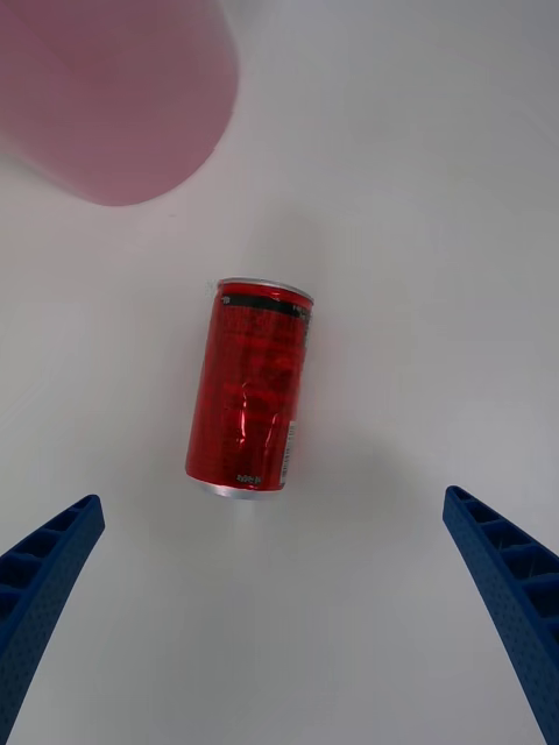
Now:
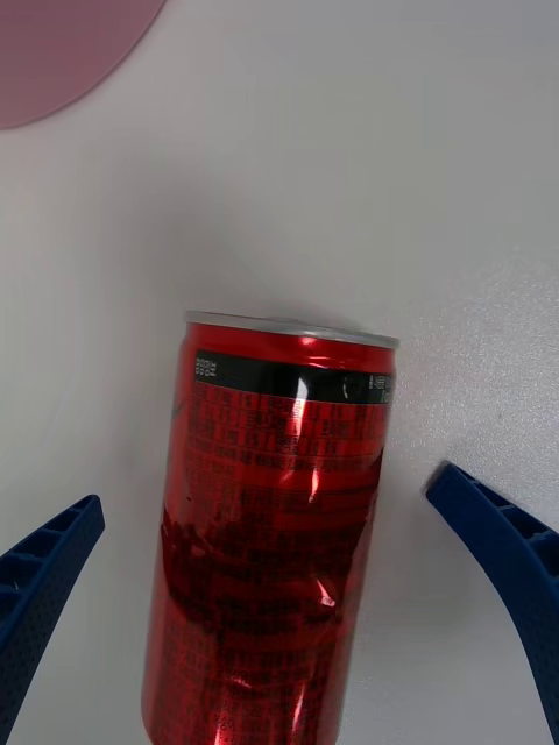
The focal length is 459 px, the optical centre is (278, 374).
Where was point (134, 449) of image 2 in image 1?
[189, 369]
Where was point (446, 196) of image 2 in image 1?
[351, 237]
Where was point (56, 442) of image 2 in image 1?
[144, 369]
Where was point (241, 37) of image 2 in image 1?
[259, 163]
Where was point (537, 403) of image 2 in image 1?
[391, 333]
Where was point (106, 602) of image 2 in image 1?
[166, 456]
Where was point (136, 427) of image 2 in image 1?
[192, 357]
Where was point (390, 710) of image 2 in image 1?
[319, 499]
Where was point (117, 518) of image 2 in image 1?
[176, 408]
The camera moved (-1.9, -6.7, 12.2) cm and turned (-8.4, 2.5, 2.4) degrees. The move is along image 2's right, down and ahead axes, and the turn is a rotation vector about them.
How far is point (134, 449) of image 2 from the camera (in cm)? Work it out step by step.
Match in image 1: (189, 369)
Lens distortion: small
Without the rotation = (189, 369) rotated by (8.4, -2.5, -2.4) degrees = (165, 305)
Disparity in y = 305 − 449 = -144 px
Pixels from centre = 305 − 374 = -69 px
Depth = (focal length × move down − pixels from centre × move ahead) ÷ disparity = (459 × (-6.7) − (-69) × 12.2) ÷ (-144) = (-3075.3 − (-841.8)) ÷ (-144) = -2233.5 ÷ (-144) = 15.5 cm
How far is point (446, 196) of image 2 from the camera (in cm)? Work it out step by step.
Match in image 1: (351, 237)
Lens distortion: small
Without the rotation = (351, 237) rotated by (8.4, -2.5, -2.4) degrees = (327, 158)
Disparity in x = 327 − 446 = -119 px
Pixels from centre = 327 − 278 = 49 px
Depth = (focal length × move right − pixels from centre × move ahead) ÷ disparity = (459 × (-1.9) − 49 × 12.2) ÷ (-119) = (-872.1 − 597.8) ÷ (-119) = -1469.9 ÷ (-119) = 12.4 cm
